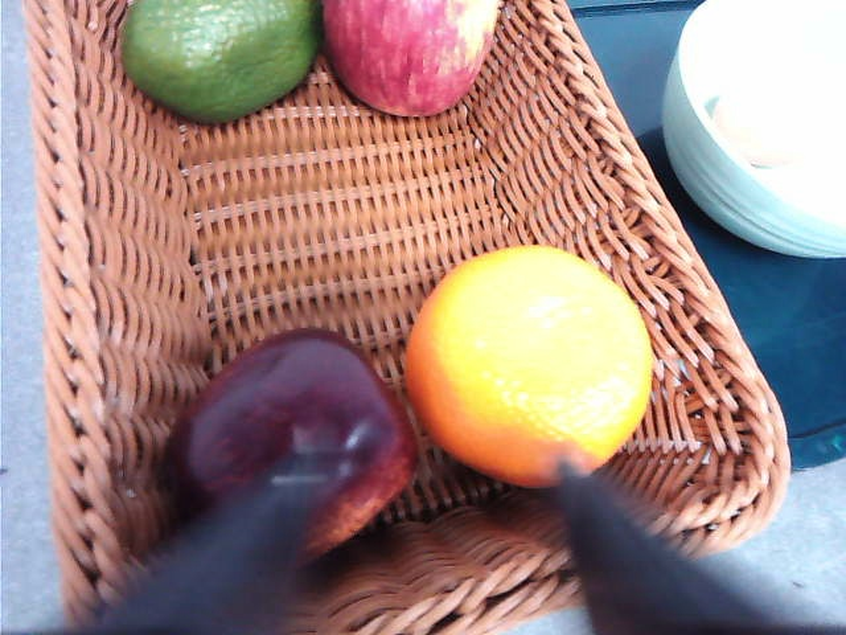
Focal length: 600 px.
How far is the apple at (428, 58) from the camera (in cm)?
24.5
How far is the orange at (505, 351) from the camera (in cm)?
17.8
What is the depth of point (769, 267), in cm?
28.4
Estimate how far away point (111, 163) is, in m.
0.20
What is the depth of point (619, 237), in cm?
21.8
